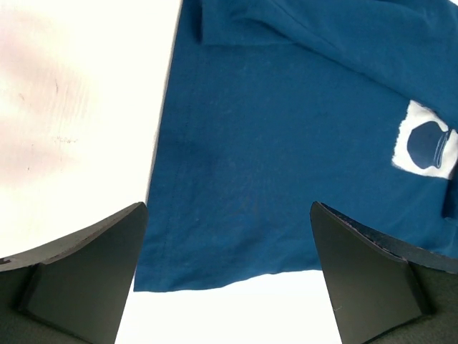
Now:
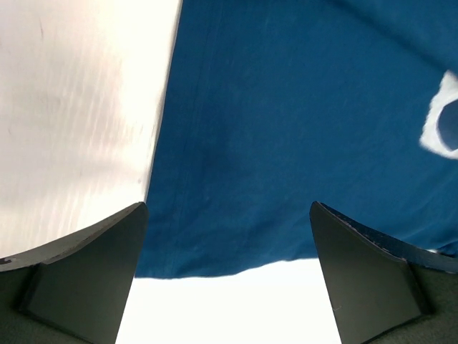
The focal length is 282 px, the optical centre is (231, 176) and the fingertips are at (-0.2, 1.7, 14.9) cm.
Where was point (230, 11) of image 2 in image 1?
[213, 61]
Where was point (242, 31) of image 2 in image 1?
[224, 77]
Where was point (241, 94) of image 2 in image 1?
[224, 130]
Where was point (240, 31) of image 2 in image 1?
[221, 77]
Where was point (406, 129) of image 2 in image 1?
[377, 151]
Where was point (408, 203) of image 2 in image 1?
[385, 218]
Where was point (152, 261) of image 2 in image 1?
[149, 276]
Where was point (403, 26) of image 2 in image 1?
[367, 64]
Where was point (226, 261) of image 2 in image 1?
[215, 275]
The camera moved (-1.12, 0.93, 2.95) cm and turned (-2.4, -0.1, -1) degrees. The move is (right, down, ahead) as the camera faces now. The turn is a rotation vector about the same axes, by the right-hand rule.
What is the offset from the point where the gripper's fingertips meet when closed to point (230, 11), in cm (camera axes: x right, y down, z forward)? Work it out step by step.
In image 1: (213, 61)
Lens distortion: small
Without the rotation = (213, 61) rotated by (2.4, 0.1, 1) degrees = (215, 47)
Disparity in y = 47 − 11 = 36 px
Pixels from centre = 47 − 176 = -129 px
Depth = (focal length × move down − pixels from centre × move ahead) / disparity = (282 × 0.93 − (-129) × 2.95) / 36 = (262.26 − (-380.55)) / 36 = 642.81 / 36 = 17.9 cm
Right of the camera = (x − centre x) × depth / focal length = (230 − 231) × 17.9 / 282 = -0.1 cm
Down from the camera = (y − centre y) × depth / focal length = (11 − 176) × 17.9 / 282 = -10.5 cm
From the fingertips = (right, down, depth) − fingertips = (-0.1, -10.5, 17.9) − (-0.2, 1.7, 14.9) = (0.1, -12.2, 3.0) cm
Between the fingers? no
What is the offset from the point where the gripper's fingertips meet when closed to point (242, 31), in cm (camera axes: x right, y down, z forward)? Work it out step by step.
In image 1: (224, 77)
Lens distortion: small
Without the rotation = (224, 77) rotated by (2.4, 0.1, 1) degrees = (226, 63)
Disparity in y = 63 − 31 = 32 px
Pixels from centre = 63 − 176 = -113 px
Depth = (focal length × move down − pixels from centre × move ahead) / disparity = (282 × 0.93 − (-113) × 2.95) / 32 = (262.26 − (-333.35)) / 32 = 595.61 / 32 = 18.6 cm
Right of the camera = (x − centre x) × depth / focal length = (242 − 231) × 18.6 / 282 = 0.7 cm
Down from the camera = (y − centre y) × depth / focal length = (31 − 176) × 18.6 / 282 = -9.6 cm
From the fingertips = (right, down, depth) − fingertips = (0.7, -9.6, 18.6) − (-0.2, 1.7, 14.9) = (0.9, -11.3, 3.7) cm
Between the fingers? no
